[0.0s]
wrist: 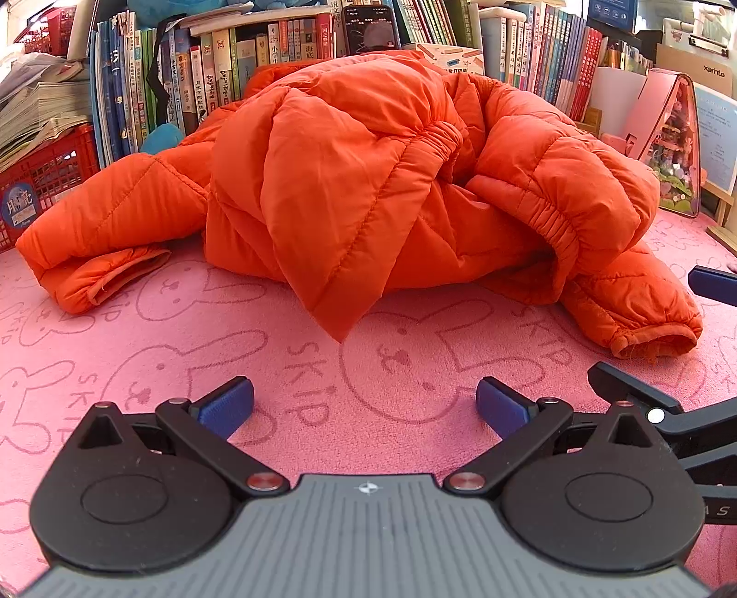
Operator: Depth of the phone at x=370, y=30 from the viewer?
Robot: The phone at x=370, y=30 lies at roughly 399 millimeters from the camera.
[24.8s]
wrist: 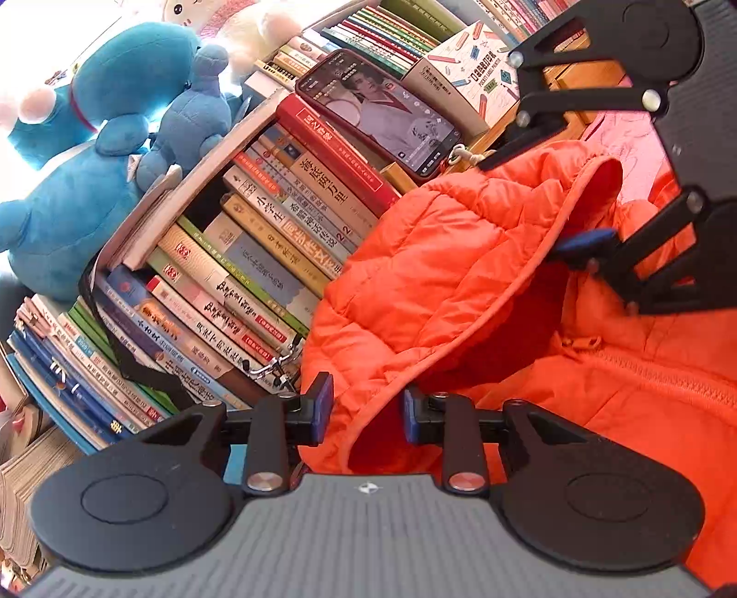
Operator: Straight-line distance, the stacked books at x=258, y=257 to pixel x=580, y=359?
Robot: The distance of the stacked books at x=258, y=257 from pixel x=580, y=359 is about 261 millimeters.
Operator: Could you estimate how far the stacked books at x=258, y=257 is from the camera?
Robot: The depth of the stacked books at x=258, y=257 is 295 millimeters.
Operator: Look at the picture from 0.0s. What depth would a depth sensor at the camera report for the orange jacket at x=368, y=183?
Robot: The range from the camera to the orange jacket at x=368, y=183 is 112 millimeters.
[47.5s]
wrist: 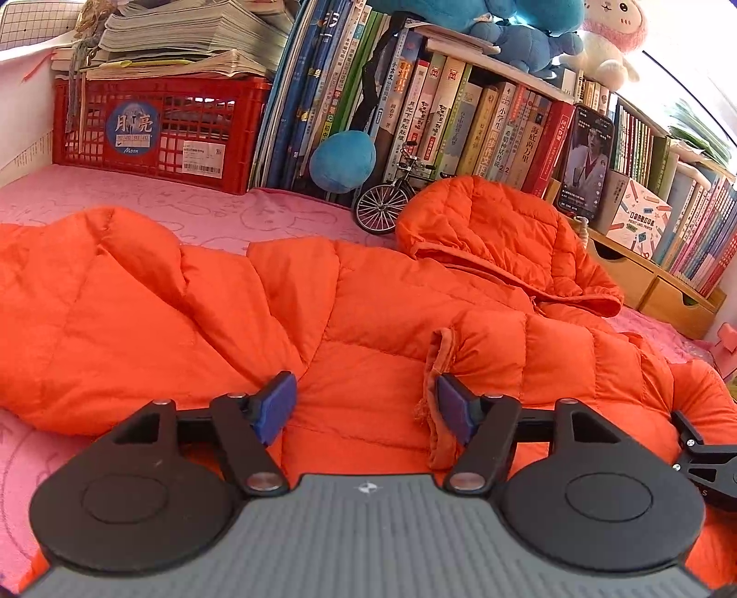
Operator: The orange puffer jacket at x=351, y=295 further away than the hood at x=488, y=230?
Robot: no
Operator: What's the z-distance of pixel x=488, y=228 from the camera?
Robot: Along the camera's viewing axis, pixel x=488, y=228 is 334 millimeters out.
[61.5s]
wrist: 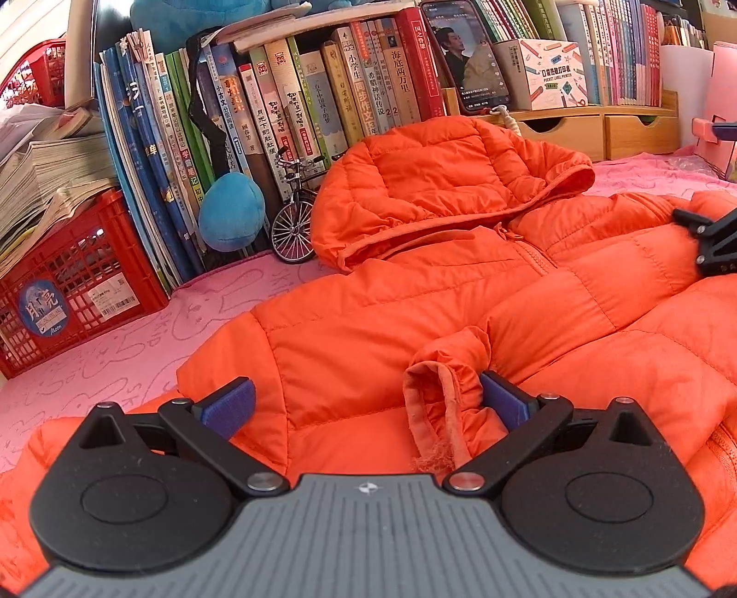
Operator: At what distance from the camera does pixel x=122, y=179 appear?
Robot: From where the picture was taken, pixel x=122, y=179 is about 265 millimeters away.
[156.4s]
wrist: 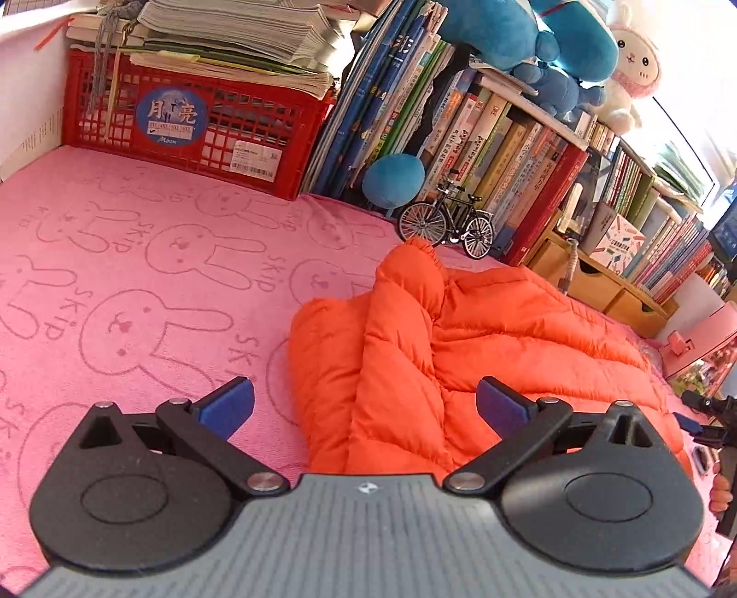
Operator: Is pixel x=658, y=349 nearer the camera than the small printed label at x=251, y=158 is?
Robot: no
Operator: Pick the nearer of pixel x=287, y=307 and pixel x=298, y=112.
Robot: Of pixel x=287, y=307 and pixel x=298, y=112, the shallower in depth is pixel x=287, y=307.
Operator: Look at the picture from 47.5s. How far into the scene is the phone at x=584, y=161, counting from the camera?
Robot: The camera sees the phone at x=584, y=161 at a depth of 379 millimeters.
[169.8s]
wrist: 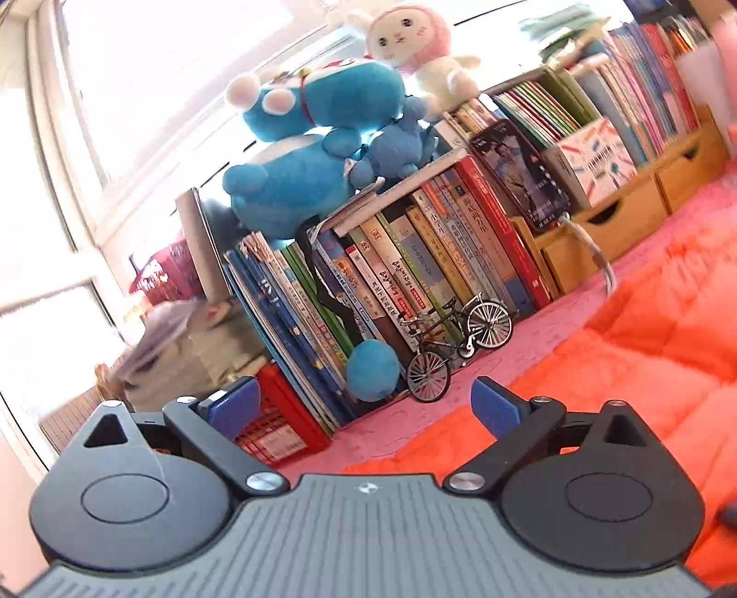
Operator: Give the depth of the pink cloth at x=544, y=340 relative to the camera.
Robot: From where the picture was taken, the pink cloth at x=544, y=340 is about 364 millimeters away.
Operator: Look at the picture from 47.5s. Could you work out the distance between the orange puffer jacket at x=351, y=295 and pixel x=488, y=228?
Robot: As the crow flies, the orange puffer jacket at x=351, y=295 to pixel x=488, y=228 is 201 millimeters.
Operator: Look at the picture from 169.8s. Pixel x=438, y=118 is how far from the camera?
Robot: Looking through the camera, pixel x=438, y=118 is about 447 millimeters away.
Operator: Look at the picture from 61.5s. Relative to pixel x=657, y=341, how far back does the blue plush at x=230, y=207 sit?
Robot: The distance from the camera to the blue plush at x=230, y=207 exceeds that to pixel x=657, y=341 by 181 millimeters.
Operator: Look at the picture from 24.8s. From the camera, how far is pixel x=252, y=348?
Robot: The camera is separated from pixel x=252, y=348 by 287 millimeters.
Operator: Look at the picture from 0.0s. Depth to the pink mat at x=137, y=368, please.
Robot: The pink mat at x=137, y=368 appears at a camera distance of 164 millimeters.
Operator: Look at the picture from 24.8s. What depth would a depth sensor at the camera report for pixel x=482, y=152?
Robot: Measured from the camera, pixel x=482, y=152 is 289 millimeters away.
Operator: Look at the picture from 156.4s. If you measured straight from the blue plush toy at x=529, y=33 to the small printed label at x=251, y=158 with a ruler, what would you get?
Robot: The straight-line distance between the blue plush toy at x=529, y=33 and the small printed label at x=251, y=158 is 395 millimeters.
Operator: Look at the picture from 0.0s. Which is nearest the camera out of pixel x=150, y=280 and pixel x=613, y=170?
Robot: Looking at pixel x=150, y=280 and pixel x=613, y=170, the camera sits closer to pixel x=613, y=170.
